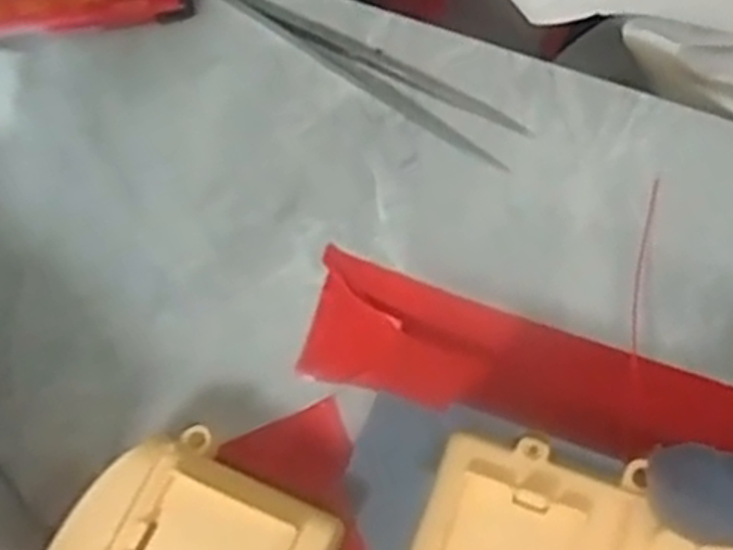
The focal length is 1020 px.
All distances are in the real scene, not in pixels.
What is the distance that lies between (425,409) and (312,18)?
0.482 ft

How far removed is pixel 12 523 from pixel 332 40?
0.601 ft

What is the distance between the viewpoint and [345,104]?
35.8cm

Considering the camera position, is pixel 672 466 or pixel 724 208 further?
pixel 724 208

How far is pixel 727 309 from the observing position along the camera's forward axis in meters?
0.317

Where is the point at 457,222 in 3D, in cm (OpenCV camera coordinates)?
(3.0, -1.8, 34.2)

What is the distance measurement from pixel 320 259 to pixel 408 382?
2.06 inches

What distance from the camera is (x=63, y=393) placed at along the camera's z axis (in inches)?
13.52

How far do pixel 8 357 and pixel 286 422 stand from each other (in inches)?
3.62

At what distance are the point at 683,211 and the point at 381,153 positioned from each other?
105mm

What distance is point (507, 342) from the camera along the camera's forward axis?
32.3 centimetres

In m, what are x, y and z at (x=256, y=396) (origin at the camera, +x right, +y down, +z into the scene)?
(-0.034, 0.038, 0.335)

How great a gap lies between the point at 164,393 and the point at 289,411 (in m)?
0.041

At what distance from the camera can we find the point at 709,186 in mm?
330

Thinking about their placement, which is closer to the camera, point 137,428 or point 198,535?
point 198,535

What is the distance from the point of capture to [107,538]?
0.295m

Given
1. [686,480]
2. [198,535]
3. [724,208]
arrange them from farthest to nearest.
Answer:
[724,208]
[198,535]
[686,480]

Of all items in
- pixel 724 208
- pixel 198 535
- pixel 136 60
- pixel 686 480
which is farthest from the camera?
pixel 136 60

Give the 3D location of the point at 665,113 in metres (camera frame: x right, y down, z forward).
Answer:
(0.103, -0.056, 0.340)

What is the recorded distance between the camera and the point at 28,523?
323 millimetres

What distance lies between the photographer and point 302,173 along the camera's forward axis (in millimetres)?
354

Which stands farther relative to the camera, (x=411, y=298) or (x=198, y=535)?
(x=411, y=298)

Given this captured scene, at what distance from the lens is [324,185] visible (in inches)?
13.83
